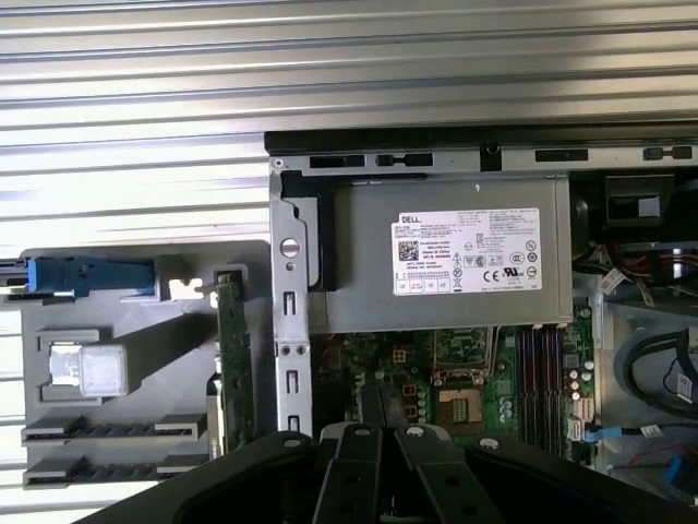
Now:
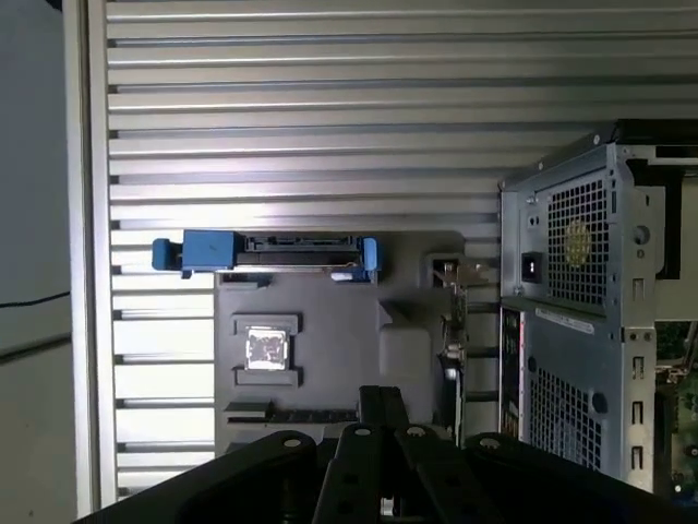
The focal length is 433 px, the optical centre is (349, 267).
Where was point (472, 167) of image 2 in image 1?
hidden
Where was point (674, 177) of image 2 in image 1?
[327, 187]
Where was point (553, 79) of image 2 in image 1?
[353, 85]
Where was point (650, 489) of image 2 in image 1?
hidden
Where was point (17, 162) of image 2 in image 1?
out of view
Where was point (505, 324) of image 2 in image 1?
hidden
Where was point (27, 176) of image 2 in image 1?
out of view
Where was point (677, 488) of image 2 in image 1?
hidden
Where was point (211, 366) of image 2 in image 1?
[23, 383]
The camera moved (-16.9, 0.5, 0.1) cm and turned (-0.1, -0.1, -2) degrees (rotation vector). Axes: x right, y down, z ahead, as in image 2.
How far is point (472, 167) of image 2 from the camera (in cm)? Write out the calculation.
Match in image 1: hidden, so can't triangulate
Depth by eye ≈ 37.5 cm
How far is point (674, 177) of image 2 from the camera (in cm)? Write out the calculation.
Match in image 1: (327, 187)
Lens distortion: small
Corrected for the turn = (327, 187) rotated by (0.1, 0.1, 2) degrees = (331, 186)
Disparity in x = 331 − 674 = -343 px
Pixels from centre = 331 − 349 = -18 px
Depth = (focal length × move right − pixels from centre × move ahead) ÷ disparity = (433 × (-16.9) − (-18) × 0.1) ÷ (-343) = (-7317.7 − (-1.8)) ÷ (-343) = -7315.9 ÷ (-343) = 21.3 cm
